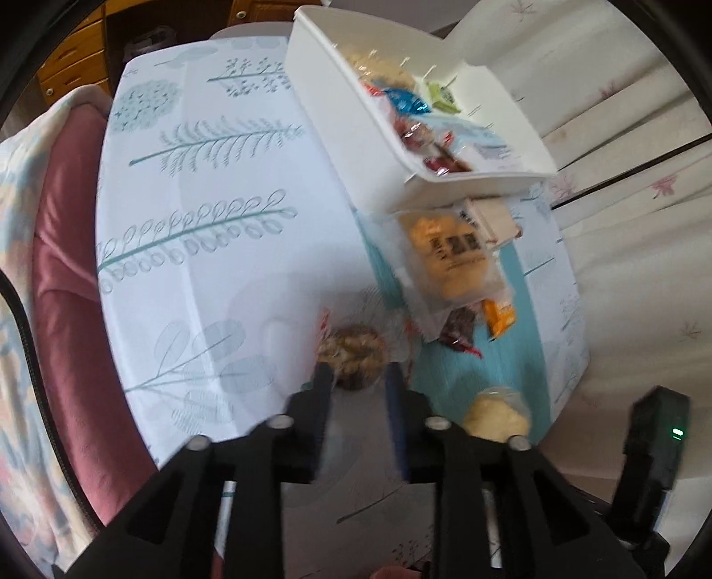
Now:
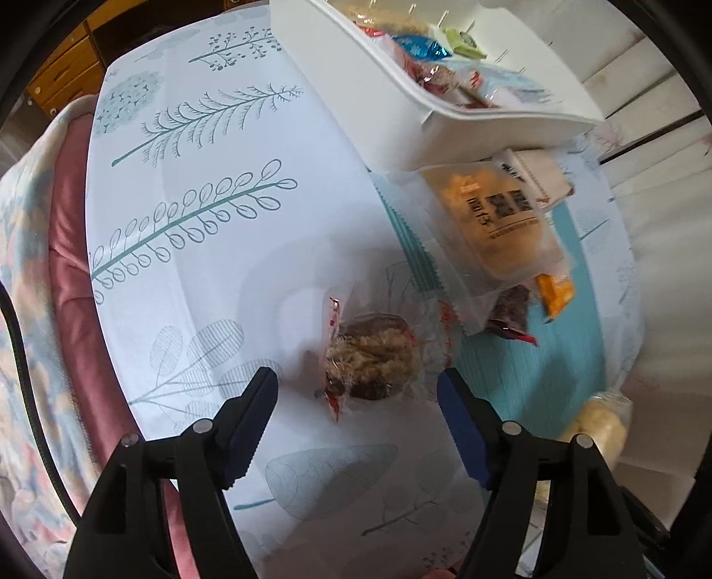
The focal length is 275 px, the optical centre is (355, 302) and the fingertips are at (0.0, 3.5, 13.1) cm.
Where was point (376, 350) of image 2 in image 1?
[357, 349]
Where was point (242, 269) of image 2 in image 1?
[247, 279]
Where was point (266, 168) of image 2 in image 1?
[273, 195]
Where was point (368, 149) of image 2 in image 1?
[356, 192]
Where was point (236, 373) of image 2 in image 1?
[236, 366]
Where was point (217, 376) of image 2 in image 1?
[218, 368]
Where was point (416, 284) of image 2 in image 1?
[386, 303]
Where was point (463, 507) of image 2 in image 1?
[425, 499]
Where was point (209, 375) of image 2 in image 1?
[211, 367]
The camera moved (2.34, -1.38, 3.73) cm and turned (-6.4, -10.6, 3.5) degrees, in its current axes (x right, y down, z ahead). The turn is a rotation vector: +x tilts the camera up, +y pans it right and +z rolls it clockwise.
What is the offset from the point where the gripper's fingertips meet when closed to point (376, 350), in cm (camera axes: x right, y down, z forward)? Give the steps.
In image 1: (357, 349)
Lens distortion: small
Corrected for the turn = (357, 349) rotated by (6.4, 10.6, -3.5) degrees = (410, 317)
Disparity in x = 410 - 376 = 34 px
Pixels from centre = 410 - 355 = 55 px
Depth = (focal length * move right - pixels from centre * move ahead) / disparity = (275 * 2.34 - 55 * 3.73) / 34 = (643.5 - 205.15) / 34 = 438.35 / 34 = 12.9 cm
Right of the camera = (x - centre x) * depth / focal length = (376 - 355) * 12.9 / 275 = 1.0 cm
Down from the camera = (y - centre y) * depth / focal length = (350 - 302) * 12.9 / 275 = 2.3 cm
From the fingertips = (right, down, depth) - fingertips = (1.0, 2.3, 12.9) - (0.0, 3.5, 13.1) = (1.0, -1.2, -0.2) cm
Between the fingers? maybe
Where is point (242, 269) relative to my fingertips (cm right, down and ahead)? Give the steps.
In image 1: (247, 279)
Lens distortion: small
Corrected for the turn = (247, 279) rotated by (6.4, 10.6, -3.5) degrees = (299, 255)
Disparity in x = 299 - 242 = 57 px
Pixels from centre = 299 - 355 = -56 px
Depth = (focal length * move right - pixels from centre * move ahead) / disparity = (275 * 2.34 - (-56) * 3.73) / 57 = (643.5 - (-208.88)) / 57 = 852.38 / 57 = 15.0 cm
Right of the camera: about -6.5 cm
Down from the camera: about -2.0 cm
From the fingertips = (right, down, depth) - fingertips = (-6.5, -2.0, 15.0) - (0.0, 3.5, 13.1) = (-6.5, -5.5, 1.9) cm
Between the fingers? no
